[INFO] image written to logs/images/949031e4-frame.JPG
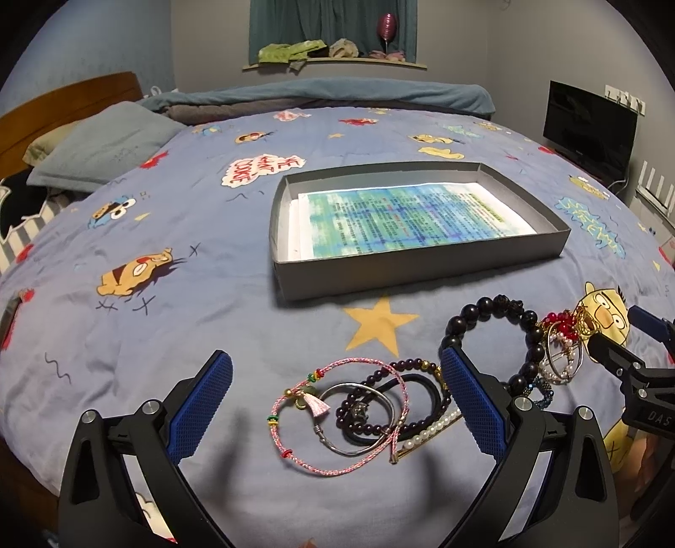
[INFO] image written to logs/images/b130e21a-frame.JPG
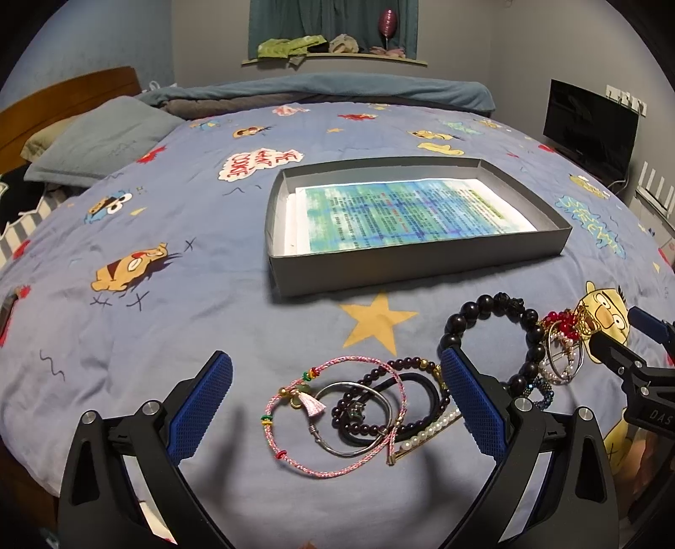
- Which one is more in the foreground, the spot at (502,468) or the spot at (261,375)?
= spot at (502,468)
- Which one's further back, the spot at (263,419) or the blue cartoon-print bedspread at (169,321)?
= blue cartoon-print bedspread at (169,321)
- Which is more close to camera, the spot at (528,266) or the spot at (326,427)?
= spot at (326,427)
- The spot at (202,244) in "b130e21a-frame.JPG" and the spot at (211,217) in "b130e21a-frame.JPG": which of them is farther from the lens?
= spot at (211,217) in "b130e21a-frame.JPG"
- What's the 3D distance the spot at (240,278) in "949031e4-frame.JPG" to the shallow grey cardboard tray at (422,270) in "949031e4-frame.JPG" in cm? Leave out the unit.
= 14.8
